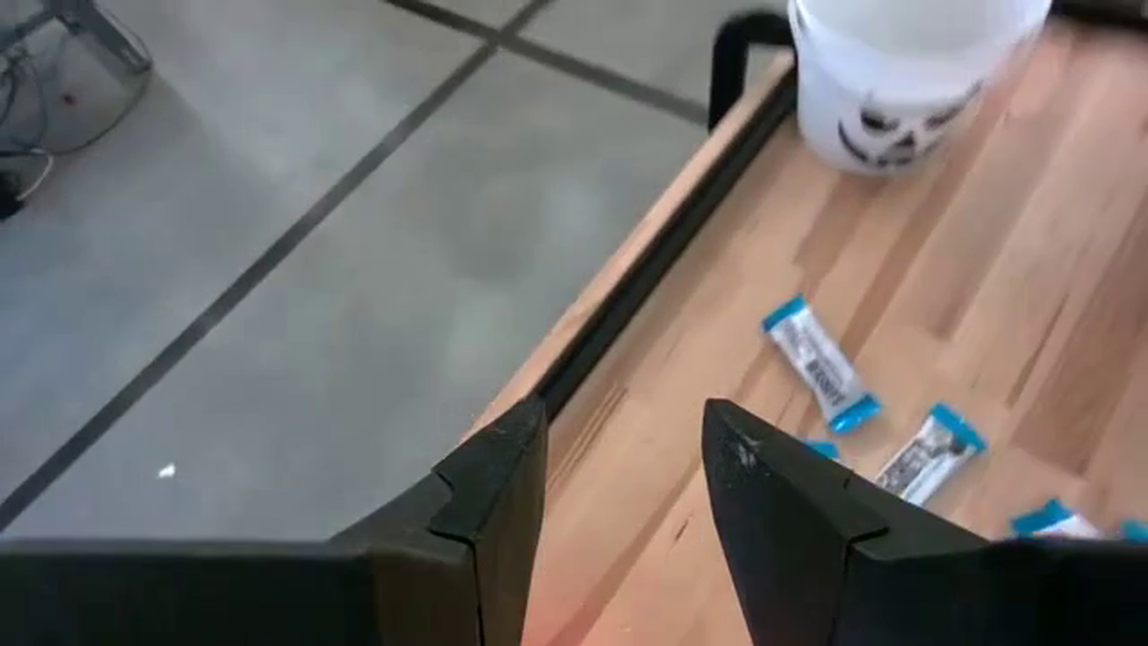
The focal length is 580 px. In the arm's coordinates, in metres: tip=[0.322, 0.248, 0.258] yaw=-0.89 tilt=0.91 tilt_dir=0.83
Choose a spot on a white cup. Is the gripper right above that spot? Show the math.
White cup: pixel (903, 60)
Spot straight below the gripper: (687, 598)
Offset right in the image ≈ 0.160 m
Offset up in the image ≈ 0.276 m
Image right, in the arm's axes = (cos(yaw), sin(yaw)) = (cos(-0.89), sin(-0.89)) = (0.629, -0.777)
Image up, in the arm's axes = (-sin(yaw), cos(yaw)) = (0.777, 0.629)
Move = offset right · image right + offset up · image up = 0.160 · (0.629, -0.777) + 0.276 · (0.777, 0.629) = (0.315, 0.049) m
Target = tip + move = (0.322, 0.248) + (0.315, 0.049) = (0.637, 0.297) m
Distance to move = √(0.315² + 0.049²) = 0.319 m
Lined up (within 0.02 m)? 0.319 ≥ 0.02, so no
